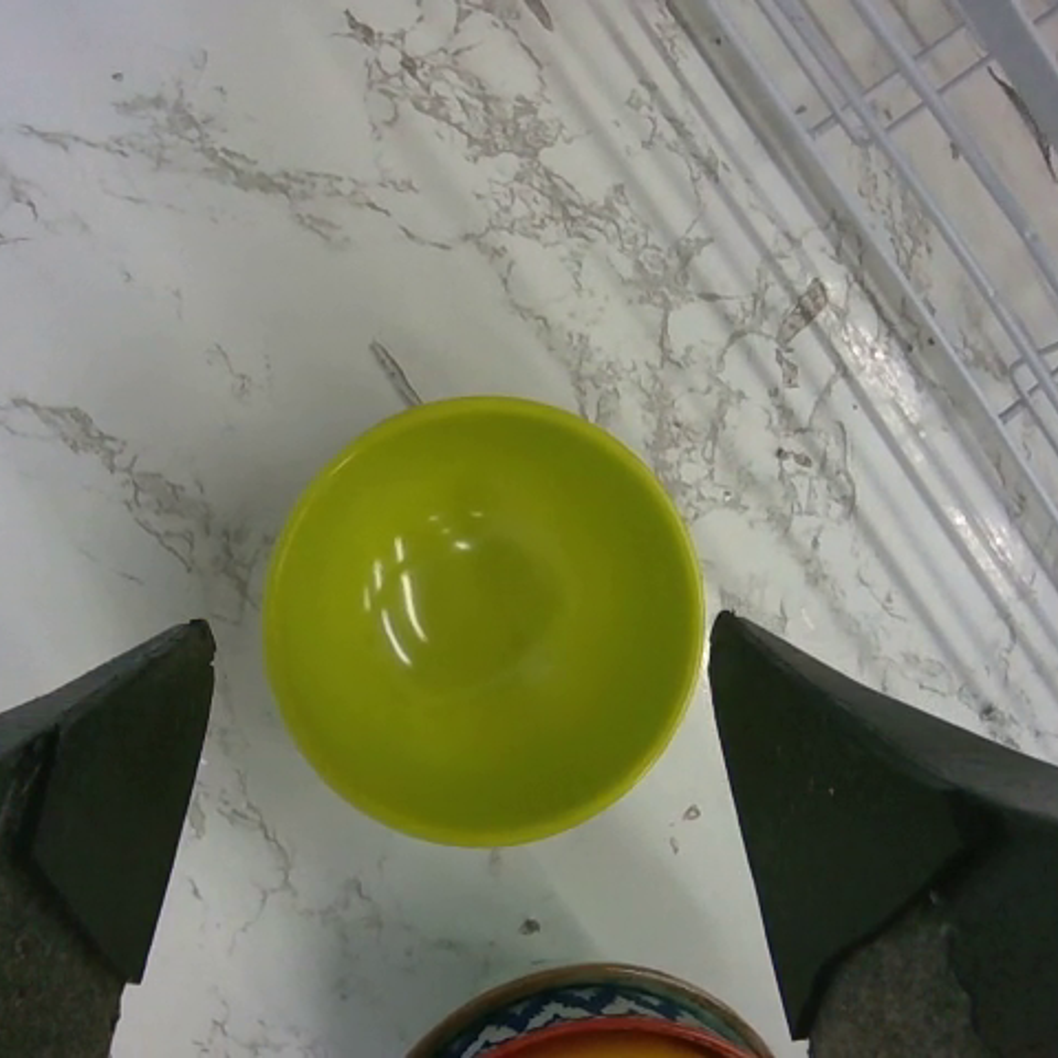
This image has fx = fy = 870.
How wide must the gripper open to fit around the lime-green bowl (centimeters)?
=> 10.9 cm
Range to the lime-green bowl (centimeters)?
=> 26.1 cm
